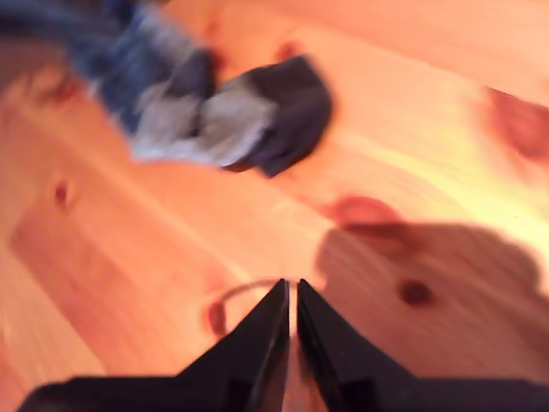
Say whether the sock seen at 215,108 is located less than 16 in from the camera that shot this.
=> yes
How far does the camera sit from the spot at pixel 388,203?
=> 20.3 cm
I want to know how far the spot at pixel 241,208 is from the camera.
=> 23.9 cm
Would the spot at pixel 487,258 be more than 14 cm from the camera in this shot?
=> yes
